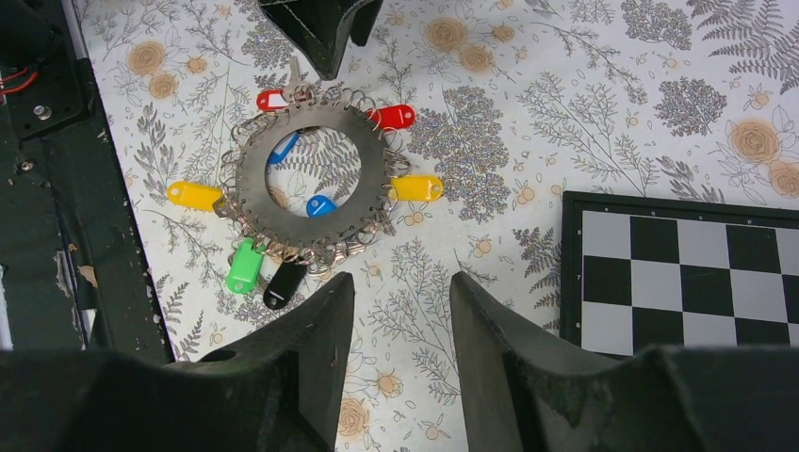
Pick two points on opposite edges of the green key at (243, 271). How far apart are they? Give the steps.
Physical span ≈ 4.3 cm
Edge pixels: (237, 293), (253, 244)
Span in the image = √((253 − 237)² + (293 − 244)²) = 52 px
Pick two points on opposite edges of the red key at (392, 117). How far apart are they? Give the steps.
Physical span ≈ 3.8 cm
Edge pixels: (373, 121), (414, 114)
Span in the image = √((414 − 373)² + (121 − 114)²) = 42 px
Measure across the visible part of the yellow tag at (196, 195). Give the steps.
Physical span ≈ 4.6 cm
Edge pixels: (168, 190), (216, 200)
Span in the image = √((216 − 168)² + (200 − 190)²) = 49 px
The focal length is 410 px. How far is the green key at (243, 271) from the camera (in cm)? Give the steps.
Distance = focal length × physical span ÷ span in the image = 410 × 4.3 ÷ 52 = 33.9 cm
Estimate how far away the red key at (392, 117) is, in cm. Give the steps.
Distance = focal length × physical span ÷ span in the image = 410 × 3.8 ÷ 42 = 37.1 cm
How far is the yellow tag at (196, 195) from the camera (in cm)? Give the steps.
Distance = focal length × physical span ÷ span in the image = 410 × 4.6 ÷ 49 = 38.5 cm
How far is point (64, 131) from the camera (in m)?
0.394
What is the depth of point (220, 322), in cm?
33.7
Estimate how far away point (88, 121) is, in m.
0.396
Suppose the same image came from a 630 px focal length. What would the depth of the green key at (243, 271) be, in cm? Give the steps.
Distance = focal length × physical span ÷ span in the image = 630 × 4.3 ÷ 52 = 52.1 cm
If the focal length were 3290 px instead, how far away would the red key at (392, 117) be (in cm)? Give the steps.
Distance = focal length × physical span ÷ span in the image = 3290 × 3.8 ÷ 42 = 297.7 cm
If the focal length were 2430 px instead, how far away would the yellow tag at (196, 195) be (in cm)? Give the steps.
Distance = focal length × physical span ÷ span in the image = 2430 × 4.6 ÷ 49 = 228.1 cm
